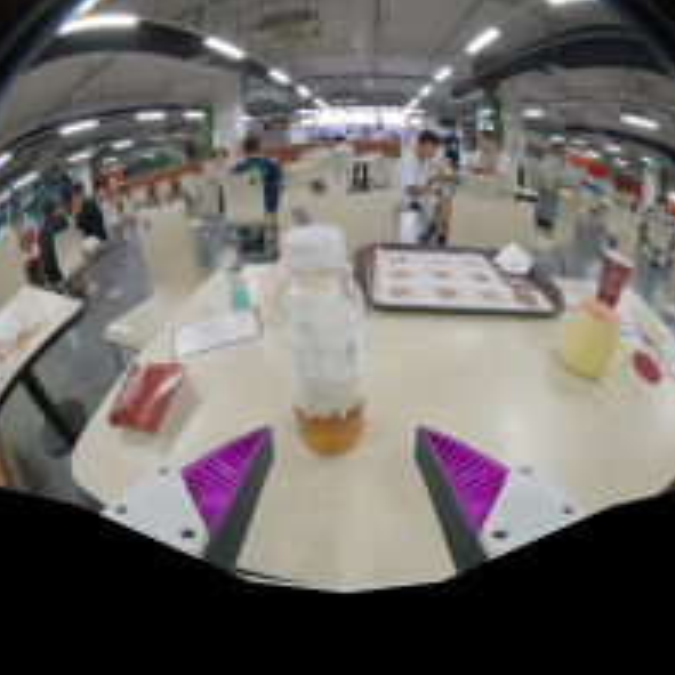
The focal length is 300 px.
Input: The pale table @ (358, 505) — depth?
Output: ~235 mm
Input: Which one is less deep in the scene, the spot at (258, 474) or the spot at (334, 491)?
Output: the spot at (258, 474)
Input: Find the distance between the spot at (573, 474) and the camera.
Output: ~213 mm
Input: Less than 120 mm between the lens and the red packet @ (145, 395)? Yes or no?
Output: no
